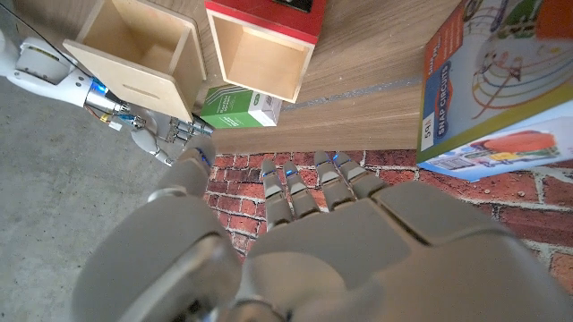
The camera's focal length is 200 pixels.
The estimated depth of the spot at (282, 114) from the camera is 0.548 m.
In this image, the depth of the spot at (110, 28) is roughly 0.327 m.
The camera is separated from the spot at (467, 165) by 0.202 m.
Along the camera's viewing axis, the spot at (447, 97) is 0.203 m out.
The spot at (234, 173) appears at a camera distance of 1.002 m.
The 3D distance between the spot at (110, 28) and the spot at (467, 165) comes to 0.530 m.
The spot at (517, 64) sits 0.138 m from the camera.
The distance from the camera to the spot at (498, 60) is 0.154 m.
